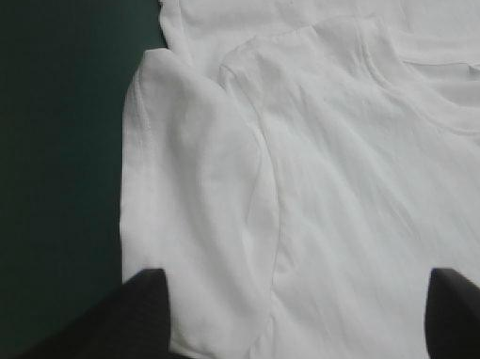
**Which side edge, right or left, could the T-shirt @ [360, 154] reach only after the longer sideways trip?
A) left
B) right**
A

**To move the T-shirt @ [360, 154] off the picture by the shortest route, should it be slid left or right?
A) right
B) left**
A

